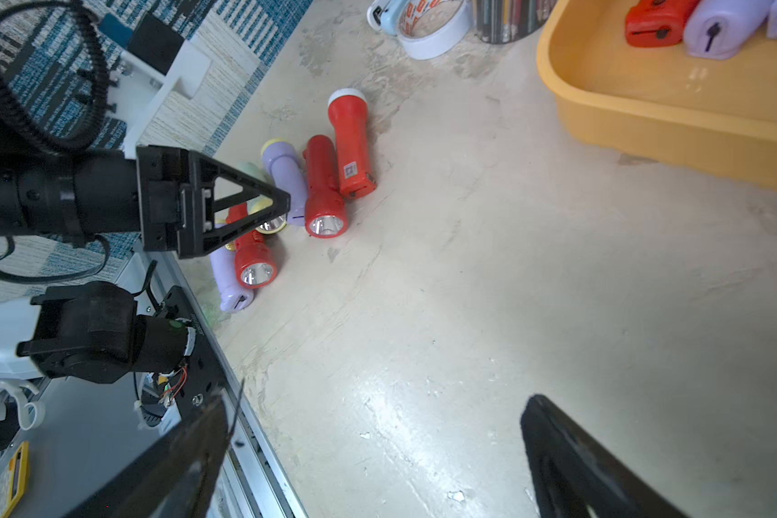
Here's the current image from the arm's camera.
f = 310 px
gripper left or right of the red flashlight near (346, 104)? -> right
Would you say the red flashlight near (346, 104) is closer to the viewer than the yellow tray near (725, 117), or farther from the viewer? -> farther
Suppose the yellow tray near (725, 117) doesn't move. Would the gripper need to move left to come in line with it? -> no
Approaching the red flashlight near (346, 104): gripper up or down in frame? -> up
